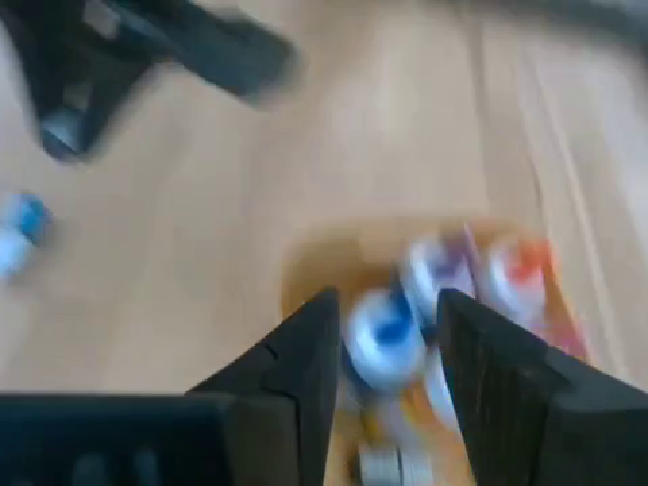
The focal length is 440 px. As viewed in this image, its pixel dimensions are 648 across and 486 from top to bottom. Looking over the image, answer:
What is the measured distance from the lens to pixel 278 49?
167 millimetres

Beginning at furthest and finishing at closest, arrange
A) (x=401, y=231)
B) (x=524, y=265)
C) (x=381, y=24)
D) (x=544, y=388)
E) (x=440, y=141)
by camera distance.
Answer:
(x=381, y=24) > (x=440, y=141) > (x=401, y=231) > (x=524, y=265) > (x=544, y=388)

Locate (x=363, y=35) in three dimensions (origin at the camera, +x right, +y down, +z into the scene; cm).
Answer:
(3.7, -19.0, 39.7)

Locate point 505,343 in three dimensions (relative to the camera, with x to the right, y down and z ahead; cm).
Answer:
(3.1, 1.7, 7.3)

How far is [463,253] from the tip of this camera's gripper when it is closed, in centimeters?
8.8

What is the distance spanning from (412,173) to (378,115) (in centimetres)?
6.0

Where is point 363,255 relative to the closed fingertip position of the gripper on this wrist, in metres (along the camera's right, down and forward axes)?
(0.011, -0.010, 0.176)

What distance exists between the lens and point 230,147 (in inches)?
12.02

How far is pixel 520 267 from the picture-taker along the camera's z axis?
0.183 meters

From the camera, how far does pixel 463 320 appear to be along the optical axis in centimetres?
8.4

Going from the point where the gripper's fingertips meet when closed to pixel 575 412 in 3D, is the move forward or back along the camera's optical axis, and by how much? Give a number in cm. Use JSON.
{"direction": "back", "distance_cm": 5.6}

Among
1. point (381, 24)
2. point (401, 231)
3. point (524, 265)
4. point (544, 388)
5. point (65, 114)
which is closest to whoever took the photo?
point (544, 388)

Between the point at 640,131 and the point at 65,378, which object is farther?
the point at 640,131

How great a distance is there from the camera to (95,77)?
0.198m

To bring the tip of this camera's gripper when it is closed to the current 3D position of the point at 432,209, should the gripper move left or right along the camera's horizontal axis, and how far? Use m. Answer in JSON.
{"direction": "right", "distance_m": 0.064}

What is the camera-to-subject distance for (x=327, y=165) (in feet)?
1.034

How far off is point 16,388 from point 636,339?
37.7cm

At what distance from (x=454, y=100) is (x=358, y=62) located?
9.1 centimetres

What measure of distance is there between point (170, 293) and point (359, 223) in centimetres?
12.8

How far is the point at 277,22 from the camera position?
38.0 centimetres

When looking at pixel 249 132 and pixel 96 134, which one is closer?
pixel 96 134

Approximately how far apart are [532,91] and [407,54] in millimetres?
130

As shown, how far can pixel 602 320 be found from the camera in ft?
0.980

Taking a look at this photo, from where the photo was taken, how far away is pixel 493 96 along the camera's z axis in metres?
0.394

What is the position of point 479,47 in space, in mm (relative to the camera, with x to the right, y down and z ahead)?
(157, -196, 427)

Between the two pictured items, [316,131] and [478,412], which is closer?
[478,412]
